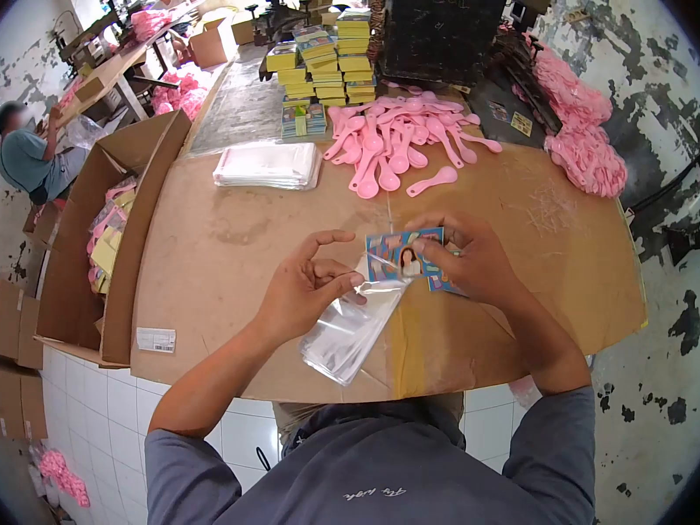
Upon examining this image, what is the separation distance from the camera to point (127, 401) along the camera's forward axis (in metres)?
0.99

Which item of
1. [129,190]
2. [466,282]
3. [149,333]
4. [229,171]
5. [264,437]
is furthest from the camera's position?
[264,437]

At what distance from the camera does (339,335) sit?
35.9cm

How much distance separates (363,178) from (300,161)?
0.11 metres

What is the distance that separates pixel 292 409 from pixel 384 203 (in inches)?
17.80

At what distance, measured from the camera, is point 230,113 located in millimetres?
541

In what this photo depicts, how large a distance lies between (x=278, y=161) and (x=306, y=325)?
11.51 inches

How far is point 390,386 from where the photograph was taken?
13.47 inches

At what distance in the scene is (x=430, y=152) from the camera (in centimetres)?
47.9

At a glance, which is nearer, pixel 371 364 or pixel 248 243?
pixel 371 364

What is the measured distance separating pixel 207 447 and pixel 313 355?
220 millimetres

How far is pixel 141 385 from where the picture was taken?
106.4 cm

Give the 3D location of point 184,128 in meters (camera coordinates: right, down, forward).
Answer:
(-0.403, -0.332, 0.510)

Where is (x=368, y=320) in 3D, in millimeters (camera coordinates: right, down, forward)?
(26, 80, 368)

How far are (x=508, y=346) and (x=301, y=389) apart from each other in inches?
12.77

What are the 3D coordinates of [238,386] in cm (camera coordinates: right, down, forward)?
(-14.5, 16.4, 30.7)

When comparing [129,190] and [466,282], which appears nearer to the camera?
[466,282]

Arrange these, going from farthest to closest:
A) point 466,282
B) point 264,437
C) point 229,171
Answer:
1. point 264,437
2. point 229,171
3. point 466,282

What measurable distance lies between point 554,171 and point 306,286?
0.63 m

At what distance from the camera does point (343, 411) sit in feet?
1.49

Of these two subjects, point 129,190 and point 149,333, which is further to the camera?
point 129,190

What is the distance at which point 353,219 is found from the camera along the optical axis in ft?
1.39

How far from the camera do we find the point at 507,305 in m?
0.26
